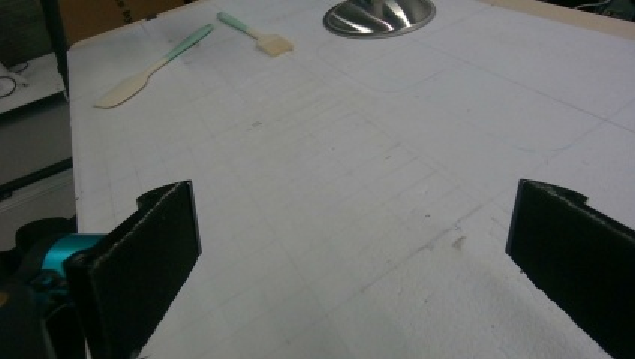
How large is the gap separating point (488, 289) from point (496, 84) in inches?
7.88

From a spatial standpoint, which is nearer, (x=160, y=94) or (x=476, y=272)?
(x=476, y=272)

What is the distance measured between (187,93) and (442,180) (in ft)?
0.936

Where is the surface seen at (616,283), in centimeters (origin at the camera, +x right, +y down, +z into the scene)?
(5.6, 2.0, 6.1)

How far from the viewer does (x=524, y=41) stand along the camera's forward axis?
33.5cm

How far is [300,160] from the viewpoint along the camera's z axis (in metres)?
0.258

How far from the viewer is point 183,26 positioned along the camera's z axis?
0.517 m

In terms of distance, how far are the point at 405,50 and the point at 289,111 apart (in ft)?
0.504

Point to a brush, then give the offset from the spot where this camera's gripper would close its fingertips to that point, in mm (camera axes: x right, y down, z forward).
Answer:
(258, 36), offset (-88, -197, 321)

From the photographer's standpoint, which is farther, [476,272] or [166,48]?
[166,48]

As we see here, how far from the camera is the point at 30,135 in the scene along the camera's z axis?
153.6 centimetres

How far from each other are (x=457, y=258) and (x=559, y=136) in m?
0.134

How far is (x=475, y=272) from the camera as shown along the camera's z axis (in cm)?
17.5

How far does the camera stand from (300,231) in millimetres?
212

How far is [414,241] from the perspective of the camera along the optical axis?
0.637 feet

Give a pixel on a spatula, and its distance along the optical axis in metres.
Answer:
(150, 69), 0.415 metres

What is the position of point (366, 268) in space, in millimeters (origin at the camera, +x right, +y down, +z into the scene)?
(28, 52, 187)

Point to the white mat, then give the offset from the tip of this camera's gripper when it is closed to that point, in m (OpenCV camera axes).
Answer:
(360, 172), offset (0.022, -0.011, 0.127)

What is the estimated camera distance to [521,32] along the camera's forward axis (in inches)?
13.74

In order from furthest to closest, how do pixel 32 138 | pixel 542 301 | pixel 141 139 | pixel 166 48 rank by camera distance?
pixel 32 138, pixel 166 48, pixel 141 139, pixel 542 301
